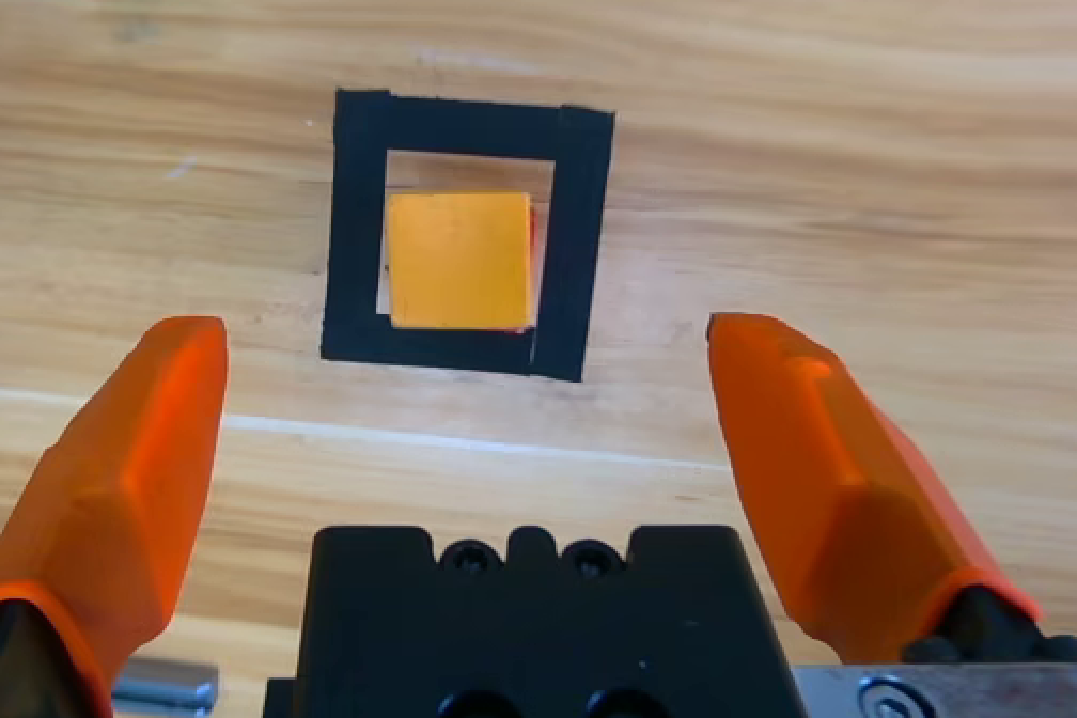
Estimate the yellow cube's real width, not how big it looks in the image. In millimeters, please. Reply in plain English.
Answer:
A grasp on the yellow cube requires a jaw opening of about 40 mm.
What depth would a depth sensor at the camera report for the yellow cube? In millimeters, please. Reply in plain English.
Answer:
The camera is separated from the yellow cube by 237 mm.
